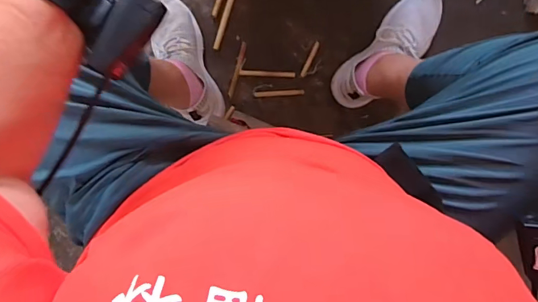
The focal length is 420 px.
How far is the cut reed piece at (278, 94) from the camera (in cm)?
85.0
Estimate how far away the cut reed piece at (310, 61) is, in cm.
84.3
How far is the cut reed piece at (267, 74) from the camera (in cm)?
84.4
